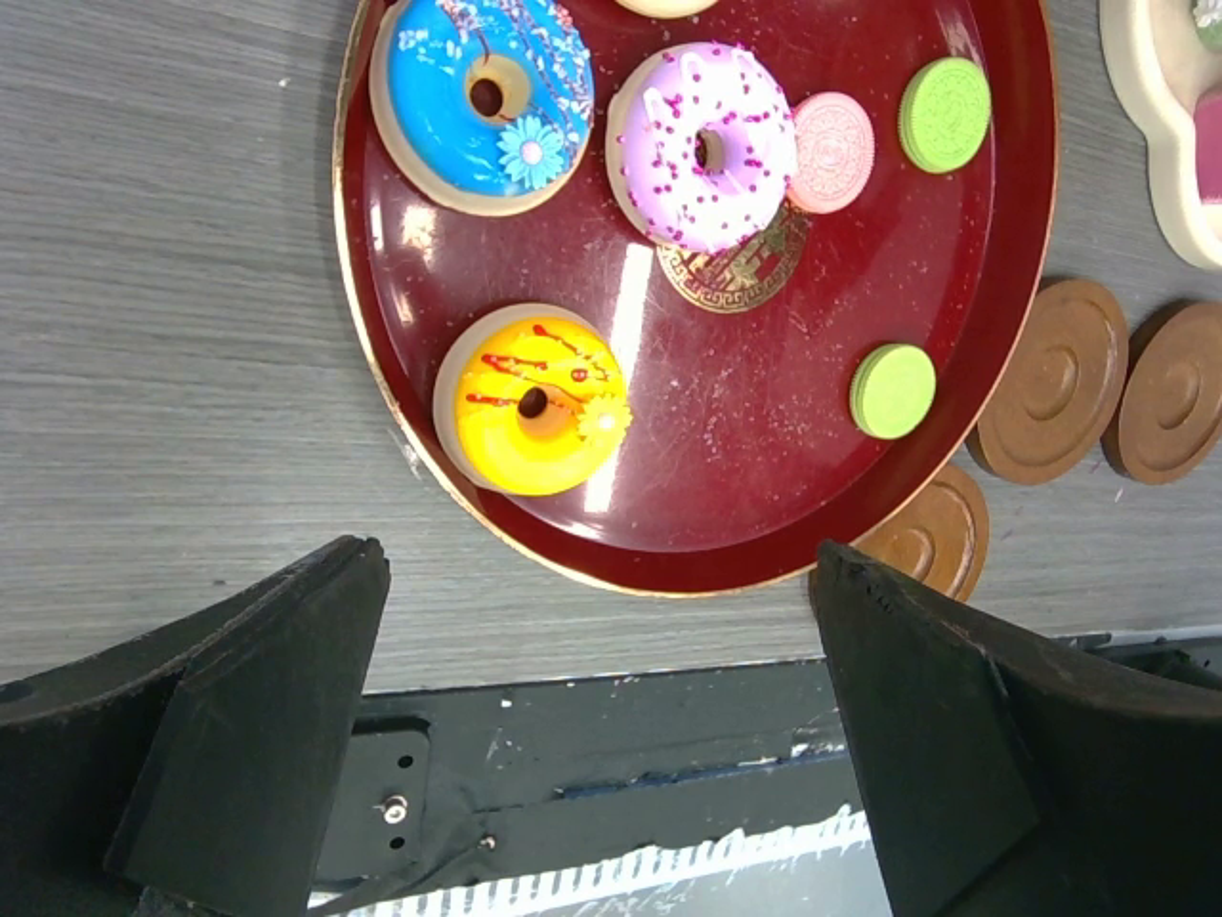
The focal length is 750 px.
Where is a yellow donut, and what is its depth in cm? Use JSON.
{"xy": [531, 415], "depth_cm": 27.1}
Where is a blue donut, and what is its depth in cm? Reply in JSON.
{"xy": [447, 39], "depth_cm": 20.9}
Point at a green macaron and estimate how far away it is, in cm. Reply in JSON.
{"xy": [948, 100], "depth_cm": 30.9}
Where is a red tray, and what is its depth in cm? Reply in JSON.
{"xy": [745, 467], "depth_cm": 33.2}
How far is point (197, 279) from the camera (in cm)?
23.2
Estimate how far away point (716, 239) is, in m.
0.260
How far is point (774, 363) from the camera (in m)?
0.322
